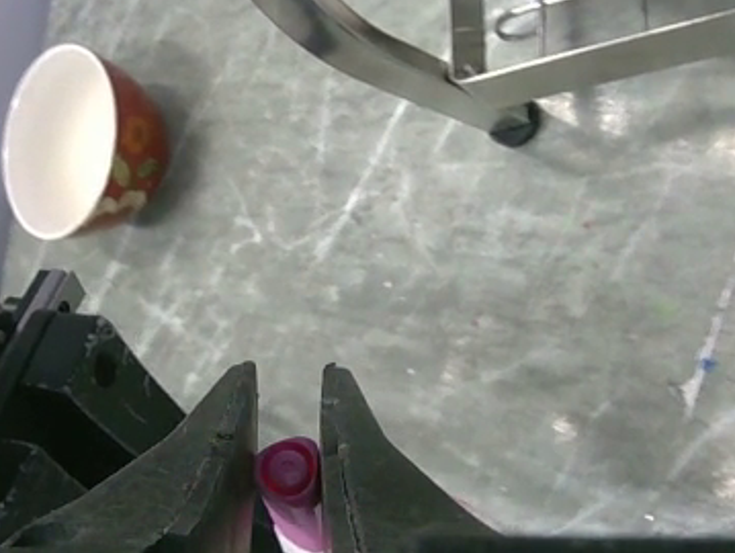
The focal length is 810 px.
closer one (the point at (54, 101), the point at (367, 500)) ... the point at (367, 500)
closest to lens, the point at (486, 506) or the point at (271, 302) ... the point at (486, 506)
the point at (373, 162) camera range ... 16.2 inches
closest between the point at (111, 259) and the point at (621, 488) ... the point at (621, 488)
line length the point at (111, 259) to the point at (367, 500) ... 19.0 inches
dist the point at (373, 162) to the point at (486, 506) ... 6.9 inches
